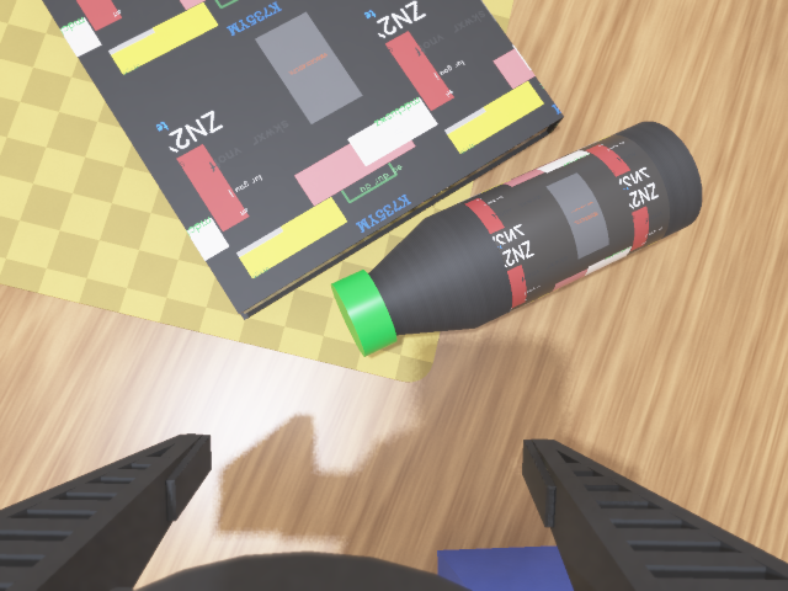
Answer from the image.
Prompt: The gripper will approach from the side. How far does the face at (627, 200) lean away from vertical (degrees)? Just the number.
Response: 76

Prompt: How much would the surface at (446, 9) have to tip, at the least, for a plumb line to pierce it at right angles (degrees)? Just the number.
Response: 0

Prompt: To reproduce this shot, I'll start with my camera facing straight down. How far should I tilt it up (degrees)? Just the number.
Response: 12

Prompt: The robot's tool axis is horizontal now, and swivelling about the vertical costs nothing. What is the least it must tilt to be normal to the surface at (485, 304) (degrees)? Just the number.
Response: 40

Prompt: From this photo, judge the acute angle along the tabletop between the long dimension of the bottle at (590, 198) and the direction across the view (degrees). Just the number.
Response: 26

